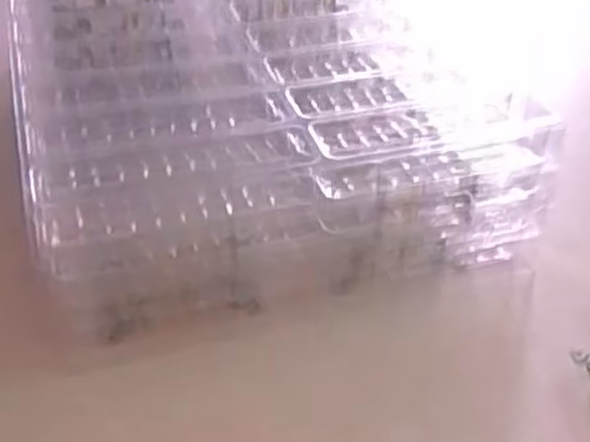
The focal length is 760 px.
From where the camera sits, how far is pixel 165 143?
1.700 feet

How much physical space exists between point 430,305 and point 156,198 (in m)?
0.202

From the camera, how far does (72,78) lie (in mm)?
581

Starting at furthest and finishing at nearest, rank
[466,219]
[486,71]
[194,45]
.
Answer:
[486,71] > [194,45] > [466,219]

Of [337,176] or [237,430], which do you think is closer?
[237,430]

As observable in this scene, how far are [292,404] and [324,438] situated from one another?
0.031m

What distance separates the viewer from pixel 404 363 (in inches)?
19.30

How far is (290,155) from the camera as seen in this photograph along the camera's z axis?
1.693 ft

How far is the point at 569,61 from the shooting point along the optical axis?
1.335 meters

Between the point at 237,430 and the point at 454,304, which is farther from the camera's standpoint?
the point at 454,304

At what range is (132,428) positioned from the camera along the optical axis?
0.450 metres

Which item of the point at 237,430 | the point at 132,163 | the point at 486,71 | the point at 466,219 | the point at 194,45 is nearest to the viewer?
the point at 237,430

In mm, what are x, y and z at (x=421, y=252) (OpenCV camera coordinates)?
(91, 22, 544)

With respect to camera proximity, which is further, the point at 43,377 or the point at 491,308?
the point at 491,308

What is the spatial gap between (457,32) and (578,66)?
230 mm

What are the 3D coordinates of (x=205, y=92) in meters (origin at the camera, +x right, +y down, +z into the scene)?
(-0.065, -0.093, 0.567)

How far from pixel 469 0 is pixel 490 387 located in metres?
1.025

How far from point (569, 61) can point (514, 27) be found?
0.117 meters

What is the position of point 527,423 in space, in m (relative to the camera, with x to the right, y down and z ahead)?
(0.143, 0.125, 0.457)

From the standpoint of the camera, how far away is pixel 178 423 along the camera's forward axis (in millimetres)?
456

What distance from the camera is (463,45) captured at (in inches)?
55.71

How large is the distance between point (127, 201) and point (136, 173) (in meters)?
0.023

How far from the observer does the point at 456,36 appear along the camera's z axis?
4.627ft
